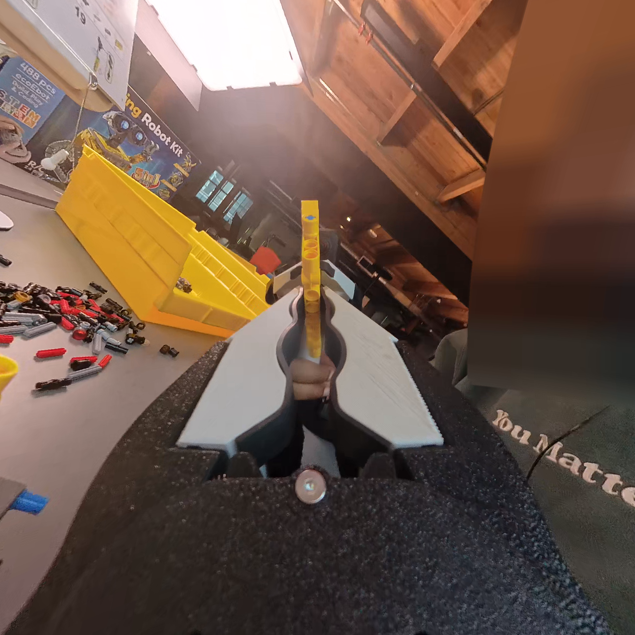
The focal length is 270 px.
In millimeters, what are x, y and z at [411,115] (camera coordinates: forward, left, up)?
(3198, -1135, 2421)

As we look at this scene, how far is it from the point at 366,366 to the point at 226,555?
0.057m

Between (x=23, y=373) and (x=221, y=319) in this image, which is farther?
(x=221, y=319)

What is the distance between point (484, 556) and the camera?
4.3 cm

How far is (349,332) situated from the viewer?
0.101 m

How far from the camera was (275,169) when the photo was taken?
16.086 feet

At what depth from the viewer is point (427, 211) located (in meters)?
3.999

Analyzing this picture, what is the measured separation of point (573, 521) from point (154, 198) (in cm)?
64.4

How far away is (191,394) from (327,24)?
4.163m

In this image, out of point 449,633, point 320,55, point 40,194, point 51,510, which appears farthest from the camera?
point 320,55

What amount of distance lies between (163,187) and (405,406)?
0.750 meters

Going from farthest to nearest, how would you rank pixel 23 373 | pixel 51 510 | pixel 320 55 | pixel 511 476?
pixel 320 55, pixel 23 373, pixel 51 510, pixel 511 476

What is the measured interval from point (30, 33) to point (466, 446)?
0.363 meters

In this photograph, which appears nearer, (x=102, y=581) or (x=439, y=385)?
(x=102, y=581)

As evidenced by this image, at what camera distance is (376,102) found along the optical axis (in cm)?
335.7

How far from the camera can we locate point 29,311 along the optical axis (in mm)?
193

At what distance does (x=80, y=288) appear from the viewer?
26.9 centimetres

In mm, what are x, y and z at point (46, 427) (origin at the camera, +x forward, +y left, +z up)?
(139, 141, -57)

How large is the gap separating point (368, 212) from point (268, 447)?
14.929 ft

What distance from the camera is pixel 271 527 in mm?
47

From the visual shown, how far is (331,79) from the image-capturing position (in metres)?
3.455

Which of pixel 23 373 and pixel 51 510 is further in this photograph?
pixel 23 373

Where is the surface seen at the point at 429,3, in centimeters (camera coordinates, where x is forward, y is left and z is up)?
(223.0, -94.4, 262.5)
